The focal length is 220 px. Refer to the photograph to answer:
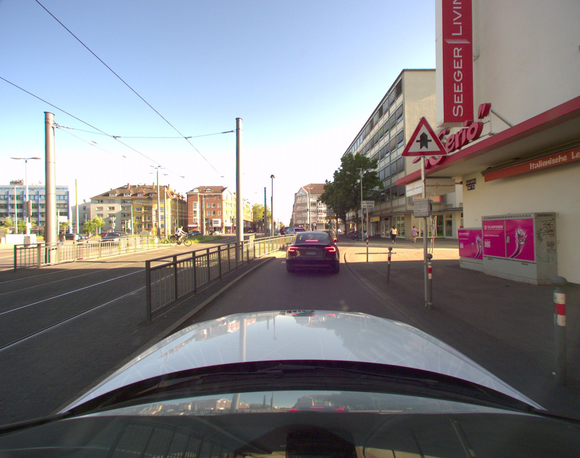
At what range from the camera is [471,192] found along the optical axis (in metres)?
7.58

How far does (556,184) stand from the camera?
516cm

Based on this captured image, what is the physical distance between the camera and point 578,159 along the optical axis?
477 cm

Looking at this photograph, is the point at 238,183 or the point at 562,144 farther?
the point at 238,183

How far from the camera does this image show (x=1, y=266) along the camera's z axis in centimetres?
965

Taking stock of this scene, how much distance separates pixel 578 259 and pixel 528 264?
0.78 m

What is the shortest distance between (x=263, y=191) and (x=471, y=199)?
841 inches

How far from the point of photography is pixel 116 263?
954 cm

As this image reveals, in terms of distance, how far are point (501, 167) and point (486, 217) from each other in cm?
140

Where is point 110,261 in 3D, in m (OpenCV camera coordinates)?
(-8.90, 1.60, 10.51)

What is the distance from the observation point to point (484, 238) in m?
6.52

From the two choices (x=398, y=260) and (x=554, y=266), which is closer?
(x=554, y=266)

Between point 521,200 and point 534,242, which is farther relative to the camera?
point 521,200

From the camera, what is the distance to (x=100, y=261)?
10.2 metres

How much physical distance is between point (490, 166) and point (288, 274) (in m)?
7.14

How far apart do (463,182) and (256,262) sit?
333 inches

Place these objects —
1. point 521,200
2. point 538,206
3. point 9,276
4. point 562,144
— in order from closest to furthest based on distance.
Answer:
1. point 562,144
2. point 538,206
3. point 521,200
4. point 9,276

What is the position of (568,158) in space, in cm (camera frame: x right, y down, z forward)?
(585, -146, 463)

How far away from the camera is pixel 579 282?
4.79 metres

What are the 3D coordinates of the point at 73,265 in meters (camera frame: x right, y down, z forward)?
(-9.31, 1.57, 9.14)

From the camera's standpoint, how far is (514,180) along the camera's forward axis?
20.1 feet

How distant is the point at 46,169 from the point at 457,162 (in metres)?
15.5

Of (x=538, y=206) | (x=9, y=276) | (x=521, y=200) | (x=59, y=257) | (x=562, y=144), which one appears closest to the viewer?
(x=562, y=144)
